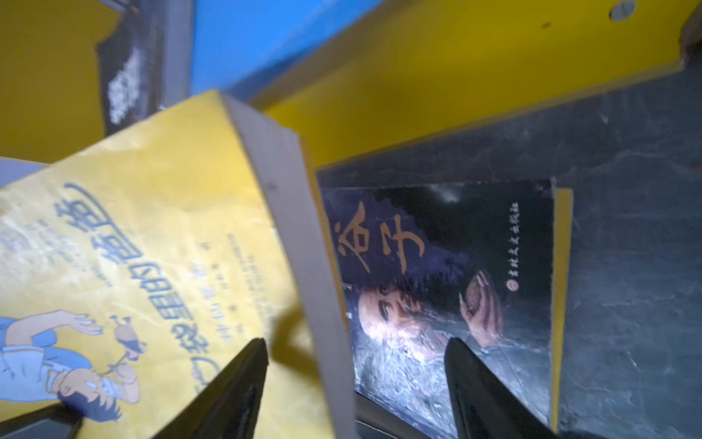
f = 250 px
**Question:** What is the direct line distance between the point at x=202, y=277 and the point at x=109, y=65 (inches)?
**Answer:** 13.5 inches.

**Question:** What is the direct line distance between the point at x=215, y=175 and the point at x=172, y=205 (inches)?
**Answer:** 0.9 inches.

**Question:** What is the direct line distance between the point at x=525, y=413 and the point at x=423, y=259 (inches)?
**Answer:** 4.1 inches.

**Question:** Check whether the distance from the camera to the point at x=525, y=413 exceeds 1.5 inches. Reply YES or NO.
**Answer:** YES.

